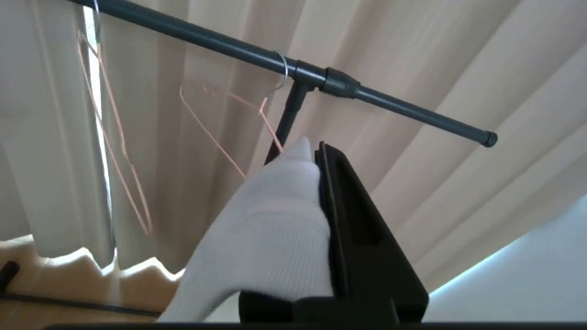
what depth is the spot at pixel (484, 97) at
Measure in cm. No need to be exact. 66 centimeters.
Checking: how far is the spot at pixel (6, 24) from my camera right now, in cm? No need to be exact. 57 centimeters.
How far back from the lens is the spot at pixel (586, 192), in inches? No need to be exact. 35 inches.
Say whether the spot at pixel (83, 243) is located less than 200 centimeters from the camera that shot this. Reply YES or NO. YES.
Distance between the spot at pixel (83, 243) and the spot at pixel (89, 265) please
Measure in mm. 108 millimeters.
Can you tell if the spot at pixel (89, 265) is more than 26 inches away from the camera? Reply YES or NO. YES.
